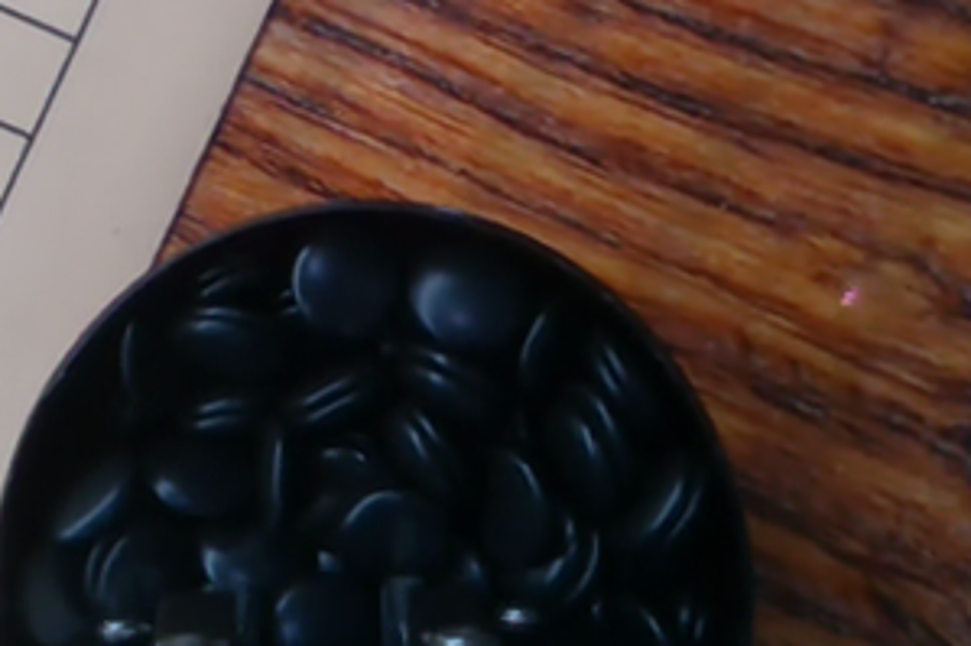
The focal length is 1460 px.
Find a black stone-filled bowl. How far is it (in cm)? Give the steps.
Location: (371, 417)
Endpoints: (26, 427), (723, 453)
Apparent size = sqrt((723 - 26)^2 + (453 - 427)^2) = 697 px
Physical size: about 12.0 cm
Depth = focal length * physical size / apparent size = 1460 * 12.0 / 697 = 25.1 cm
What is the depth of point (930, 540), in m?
0.29
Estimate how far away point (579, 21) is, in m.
0.30
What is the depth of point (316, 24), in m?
0.31
